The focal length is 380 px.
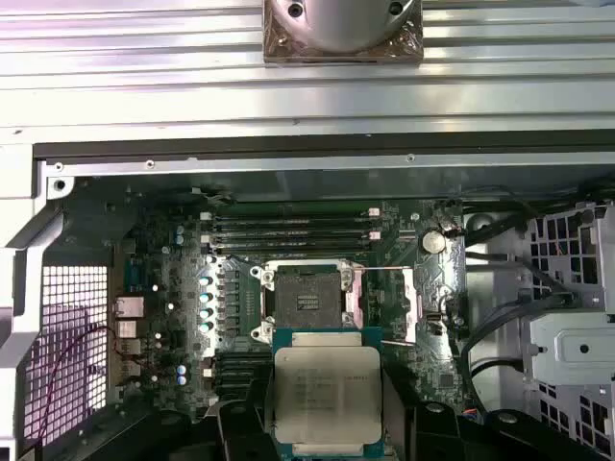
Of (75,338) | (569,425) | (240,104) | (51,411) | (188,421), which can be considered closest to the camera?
(188,421)

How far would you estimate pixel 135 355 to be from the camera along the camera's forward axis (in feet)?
1.074

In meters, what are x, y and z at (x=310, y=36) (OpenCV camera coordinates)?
(0.005, -0.190, 0.361)

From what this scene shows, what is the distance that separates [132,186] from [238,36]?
20.8 centimetres

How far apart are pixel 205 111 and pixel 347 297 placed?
0.229 meters

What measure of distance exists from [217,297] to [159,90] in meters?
0.217

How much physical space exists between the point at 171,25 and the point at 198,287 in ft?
0.883

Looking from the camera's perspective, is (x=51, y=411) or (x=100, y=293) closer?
(x=51, y=411)

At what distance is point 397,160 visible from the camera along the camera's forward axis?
20.1cm

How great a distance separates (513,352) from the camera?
349 mm

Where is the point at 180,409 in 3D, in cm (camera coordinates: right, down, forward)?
(-11.1, 15.6, 33.7)

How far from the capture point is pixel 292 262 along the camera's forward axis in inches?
13.56

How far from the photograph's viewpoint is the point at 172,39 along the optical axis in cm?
38.7

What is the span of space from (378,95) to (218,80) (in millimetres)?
161

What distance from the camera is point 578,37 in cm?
38.1

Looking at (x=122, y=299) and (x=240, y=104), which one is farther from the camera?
(x=240, y=104)

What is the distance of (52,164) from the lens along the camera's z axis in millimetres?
205

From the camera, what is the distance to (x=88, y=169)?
0.668 ft

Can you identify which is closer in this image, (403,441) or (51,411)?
(403,441)

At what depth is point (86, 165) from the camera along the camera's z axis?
0.668 ft

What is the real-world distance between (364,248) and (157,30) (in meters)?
0.305

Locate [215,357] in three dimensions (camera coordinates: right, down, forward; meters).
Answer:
(-0.078, 0.108, 0.333)

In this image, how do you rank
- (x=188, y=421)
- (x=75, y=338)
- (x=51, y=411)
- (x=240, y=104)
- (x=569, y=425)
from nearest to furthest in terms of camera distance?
(x=188, y=421), (x=51, y=411), (x=75, y=338), (x=569, y=425), (x=240, y=104)
